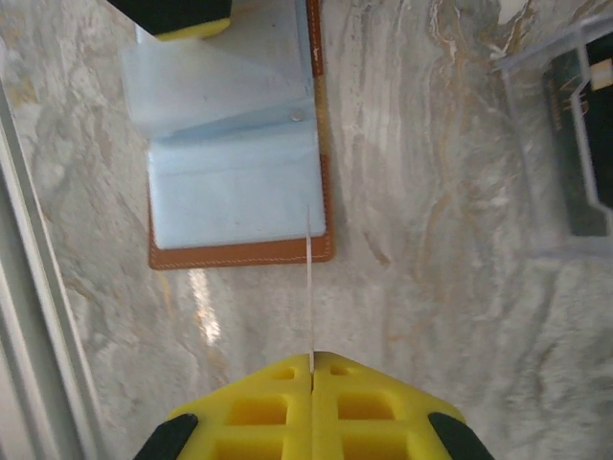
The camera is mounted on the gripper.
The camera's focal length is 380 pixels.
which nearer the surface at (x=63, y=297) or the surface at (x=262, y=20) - the surface at (x=262, y=20)
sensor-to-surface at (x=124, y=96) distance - 21.6 cm
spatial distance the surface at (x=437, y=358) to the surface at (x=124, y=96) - 23.8 cm
